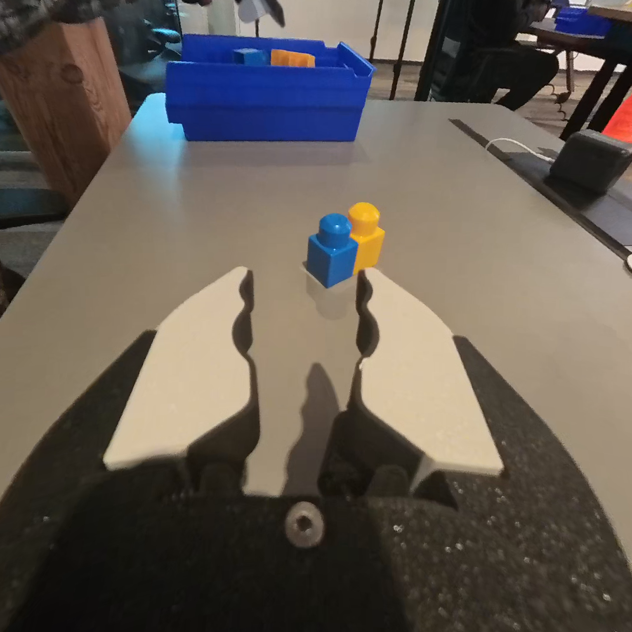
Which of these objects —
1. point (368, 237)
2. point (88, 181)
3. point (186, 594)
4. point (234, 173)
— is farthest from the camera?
point (88, 181)

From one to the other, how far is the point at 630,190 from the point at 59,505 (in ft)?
2.234

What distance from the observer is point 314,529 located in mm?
53

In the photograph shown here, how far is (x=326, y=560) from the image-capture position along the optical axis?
4.8 cm

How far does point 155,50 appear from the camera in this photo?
215.8 centimetres

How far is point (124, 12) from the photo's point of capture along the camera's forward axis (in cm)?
194.9

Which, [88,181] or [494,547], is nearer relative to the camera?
[494,547]

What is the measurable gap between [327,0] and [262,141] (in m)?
4.934

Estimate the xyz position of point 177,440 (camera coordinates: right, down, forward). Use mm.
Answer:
(-27, 24, 65)

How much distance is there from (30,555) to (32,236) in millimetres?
1868

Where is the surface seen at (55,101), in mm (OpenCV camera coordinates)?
(-517, -426, 615)

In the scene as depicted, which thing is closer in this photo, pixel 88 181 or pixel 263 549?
pixel 263 549

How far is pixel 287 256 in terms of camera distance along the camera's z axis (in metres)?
0.320

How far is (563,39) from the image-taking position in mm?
1774

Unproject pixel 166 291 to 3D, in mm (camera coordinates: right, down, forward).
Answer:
(-127, -22, 276)

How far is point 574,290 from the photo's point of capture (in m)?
0.320

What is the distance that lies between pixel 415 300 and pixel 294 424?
13.4 cm

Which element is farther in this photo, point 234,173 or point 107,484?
point 234,173

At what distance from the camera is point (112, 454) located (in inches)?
2.47

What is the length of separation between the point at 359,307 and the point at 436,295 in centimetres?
19.7

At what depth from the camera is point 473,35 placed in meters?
1.852

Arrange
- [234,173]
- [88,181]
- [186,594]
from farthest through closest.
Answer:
[88,181], [234,173], [186,594]

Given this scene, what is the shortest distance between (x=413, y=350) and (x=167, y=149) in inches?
19.96
